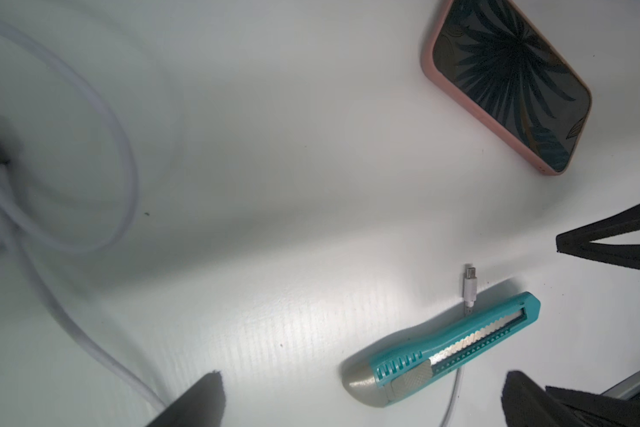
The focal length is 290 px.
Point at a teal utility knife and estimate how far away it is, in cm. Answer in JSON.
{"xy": [401, 370], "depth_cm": 19.1}
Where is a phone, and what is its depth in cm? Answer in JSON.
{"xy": [487, 60], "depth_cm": 19.7}
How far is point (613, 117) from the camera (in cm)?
26.1
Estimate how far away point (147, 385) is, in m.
0.15
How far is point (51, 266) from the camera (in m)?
0.13
